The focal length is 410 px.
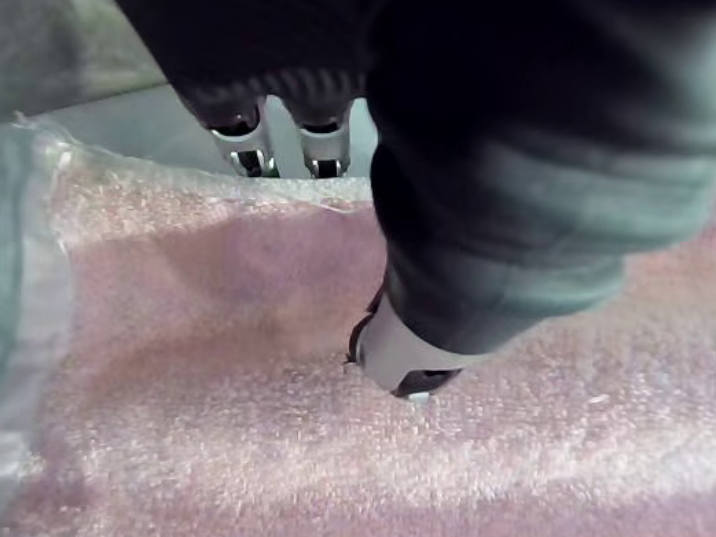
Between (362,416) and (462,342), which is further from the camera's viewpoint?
(362,416)

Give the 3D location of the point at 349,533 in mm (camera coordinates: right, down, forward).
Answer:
(-3, 92, 143)

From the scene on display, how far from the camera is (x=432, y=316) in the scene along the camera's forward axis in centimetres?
8.1

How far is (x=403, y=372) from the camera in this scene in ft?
0.324

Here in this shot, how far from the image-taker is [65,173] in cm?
19.3

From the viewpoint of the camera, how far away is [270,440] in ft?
0.513

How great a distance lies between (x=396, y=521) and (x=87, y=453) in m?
0.120

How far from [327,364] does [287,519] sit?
55 millimetres

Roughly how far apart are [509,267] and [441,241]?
0.012 meters

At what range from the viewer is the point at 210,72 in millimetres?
96

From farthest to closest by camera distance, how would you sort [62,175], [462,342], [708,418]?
[62,175] → [708,418] → [462,342]

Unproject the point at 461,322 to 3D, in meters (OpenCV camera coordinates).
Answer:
(0.020, 0.010, 0.078)

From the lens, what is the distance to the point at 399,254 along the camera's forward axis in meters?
0.076

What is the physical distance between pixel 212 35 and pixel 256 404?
12.4 cm

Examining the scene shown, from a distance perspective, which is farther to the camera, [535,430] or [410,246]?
[535,430]

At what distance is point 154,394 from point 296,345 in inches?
2.30

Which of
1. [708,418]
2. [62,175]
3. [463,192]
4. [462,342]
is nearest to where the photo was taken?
[463,192]

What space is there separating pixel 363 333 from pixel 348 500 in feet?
0.249

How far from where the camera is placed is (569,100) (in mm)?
49

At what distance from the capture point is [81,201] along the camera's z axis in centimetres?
19.0

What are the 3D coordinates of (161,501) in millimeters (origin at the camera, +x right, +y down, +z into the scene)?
(-71, 85, 155)

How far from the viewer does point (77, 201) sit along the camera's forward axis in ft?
0.626

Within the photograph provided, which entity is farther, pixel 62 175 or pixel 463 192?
pixel 62 175
